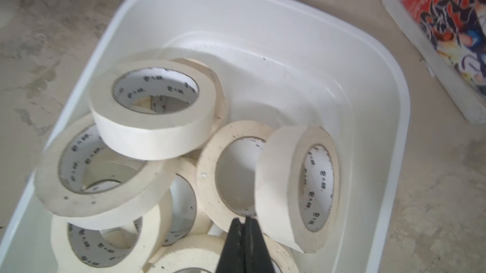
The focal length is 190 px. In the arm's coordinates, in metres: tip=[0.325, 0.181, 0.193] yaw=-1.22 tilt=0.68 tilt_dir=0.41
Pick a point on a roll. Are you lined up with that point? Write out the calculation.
Roll: pixel (152, 137)
Where the gripper would land if lowered straight down: (251, 189)
Offset right in the image ≈ -0.082 m
Offset up in the image ≈ 0.051 m
Image right, in the arm's axes = (cos(yaw), sin(yaw)) = (cos(-1.22), sin(-1.22)) = (0.344, -0.939)
Image up, in the arm's axes = (-sin(yaw), cos(yaw)) = (0.939, 0.344)
Move = offset right × image right + offset up × image up = -0.082 × (0.344, -0.939) + 0.051 × (0.939, 0.344) = (0.020, 0.095) m
New position = tip + move = (0.325, 0.181) + (0.020, 0.095) = (0.345, 0.276) m
Length of the move = √(0.020² + 0.095²) = 0.097 m
Lined up (within 0.02 m)? 0.097 ≥ 0.02, so no
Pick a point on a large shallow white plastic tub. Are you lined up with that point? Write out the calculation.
Large shallow white plastic tub: pixel (300, 67)
Where the gripper would land if lowered straight down: (251, 189)
Offset right in the image ≈ 0.072 m
Offset up in the image ≈ 0.163 m
Image right, in the arm's axes = (cos(yaw), sin(yaw)) = (cos(-1.22), sin(-1.22)) = (0.344, -0.939)
Image up, in the arm's axes = (-sin(yaw), cos(yaw)) = (0.939, 0.344)
Move = offset right × image right + offset up × image up = 0.072 × (0.344, -0.939) + 0.163 × (0.939, 0.344) = (0.178, -0.012) m
New position = tip + move = (0.325, 0.181) + (0.178, -0.012) = (0.503, 0.169) m
Length of the move = √(0.178² + (-0.012)²) = 0.178 m
Lined up (within 0.02 m)? 0.178 ≥ 0.02, so no
